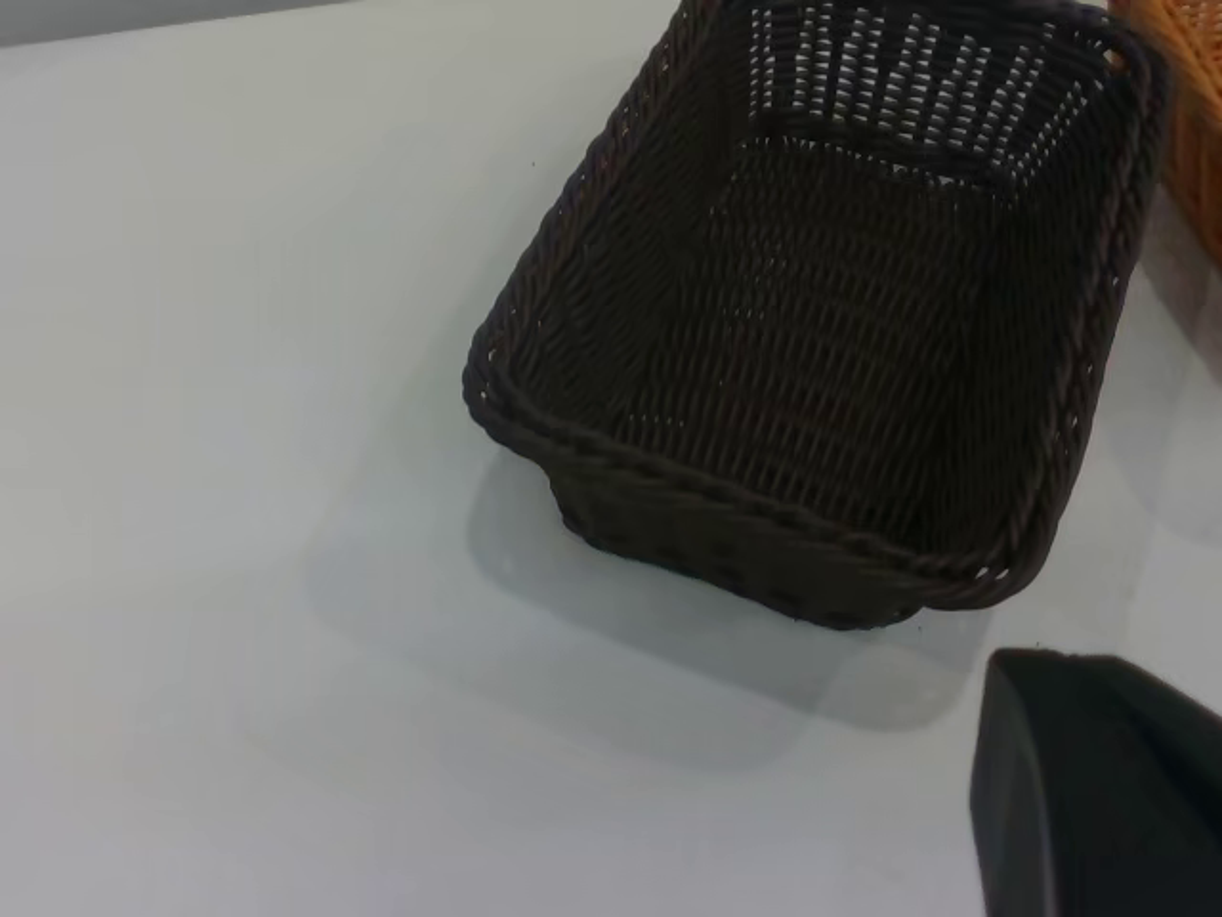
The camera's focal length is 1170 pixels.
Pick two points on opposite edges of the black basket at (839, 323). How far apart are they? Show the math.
Real span ≈ 20.5 cm
Edges: (551, 206), (1108, 357)
Span in pixels = √((1108 − 551)² + (357 − 206)²) = 577 px
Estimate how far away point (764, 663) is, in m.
0.449
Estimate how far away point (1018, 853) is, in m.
0.109
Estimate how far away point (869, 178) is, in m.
0.572
